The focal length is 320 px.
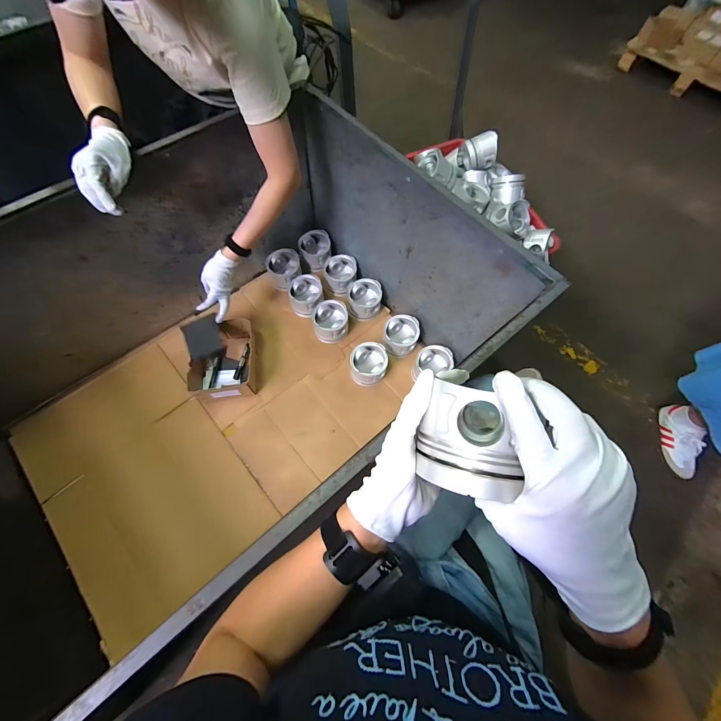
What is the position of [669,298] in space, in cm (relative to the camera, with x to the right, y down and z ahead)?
(116.5, -23.2, 122.3)

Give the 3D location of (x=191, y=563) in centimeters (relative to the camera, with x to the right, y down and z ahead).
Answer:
(-40.3, 48.3, 77.2)

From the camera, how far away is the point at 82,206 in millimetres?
617

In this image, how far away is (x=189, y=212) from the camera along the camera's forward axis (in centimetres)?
76.3

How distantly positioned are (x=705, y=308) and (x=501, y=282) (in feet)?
3.761

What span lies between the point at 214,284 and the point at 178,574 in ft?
2.274

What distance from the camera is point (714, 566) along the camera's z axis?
926 millimetres

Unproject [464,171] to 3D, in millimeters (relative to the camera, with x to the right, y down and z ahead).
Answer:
(355, -647, 1109)

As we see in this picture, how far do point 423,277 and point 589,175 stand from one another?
1749 mm

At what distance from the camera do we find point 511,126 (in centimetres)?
204.6

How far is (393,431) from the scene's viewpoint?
287mm

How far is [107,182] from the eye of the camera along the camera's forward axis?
0.569 meters

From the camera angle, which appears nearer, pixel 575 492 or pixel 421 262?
pixel 575 492

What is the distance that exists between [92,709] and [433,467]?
413mm

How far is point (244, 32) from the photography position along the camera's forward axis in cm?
51.9

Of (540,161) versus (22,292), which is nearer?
(22,292)

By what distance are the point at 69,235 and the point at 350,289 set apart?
2.099 feet

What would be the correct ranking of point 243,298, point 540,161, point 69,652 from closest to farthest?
point 69,652
point 243,298
point 540,161

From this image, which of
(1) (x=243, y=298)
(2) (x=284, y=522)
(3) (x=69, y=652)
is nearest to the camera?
(2) (x=284, y=522)

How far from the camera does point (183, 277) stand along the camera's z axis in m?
0.908

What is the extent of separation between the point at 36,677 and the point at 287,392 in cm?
69.9

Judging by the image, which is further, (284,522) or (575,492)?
(284,522)

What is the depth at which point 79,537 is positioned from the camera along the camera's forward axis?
2.616 ft
